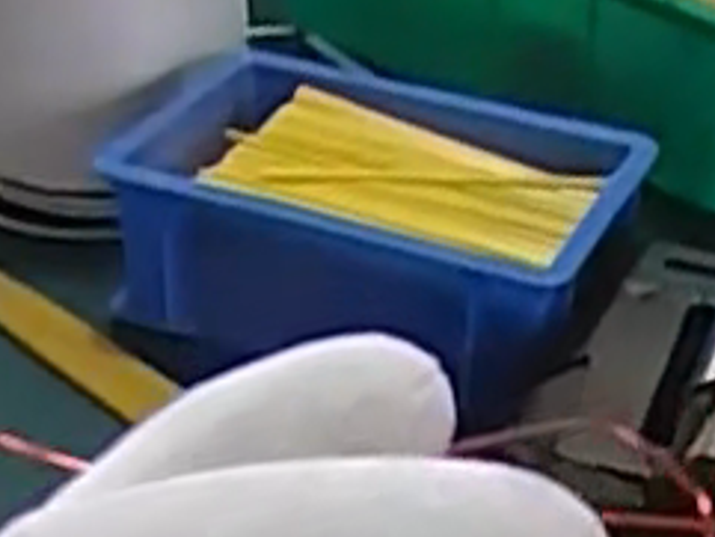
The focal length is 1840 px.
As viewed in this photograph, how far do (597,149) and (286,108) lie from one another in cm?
9.6

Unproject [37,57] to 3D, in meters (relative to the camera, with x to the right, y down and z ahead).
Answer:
(-0.106, -0.070, 0.616)

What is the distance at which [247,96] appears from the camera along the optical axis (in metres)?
0.577

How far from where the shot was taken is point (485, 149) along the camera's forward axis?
0.562 meters

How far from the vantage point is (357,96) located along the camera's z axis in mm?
581

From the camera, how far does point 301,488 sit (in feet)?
0.534

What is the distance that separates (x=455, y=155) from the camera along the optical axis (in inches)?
22.02

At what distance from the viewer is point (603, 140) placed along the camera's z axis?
0.544 metres

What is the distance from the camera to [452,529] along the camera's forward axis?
0.153 meters

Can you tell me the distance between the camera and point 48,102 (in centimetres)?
61.7

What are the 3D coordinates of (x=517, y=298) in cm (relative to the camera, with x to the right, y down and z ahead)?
(4.3, 0.8, 48.9)

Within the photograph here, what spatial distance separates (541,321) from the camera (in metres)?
0.488

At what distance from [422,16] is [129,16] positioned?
133 millimetres

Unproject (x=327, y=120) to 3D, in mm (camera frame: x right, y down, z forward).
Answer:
(-9, -46, 566)

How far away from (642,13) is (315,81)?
110 mm
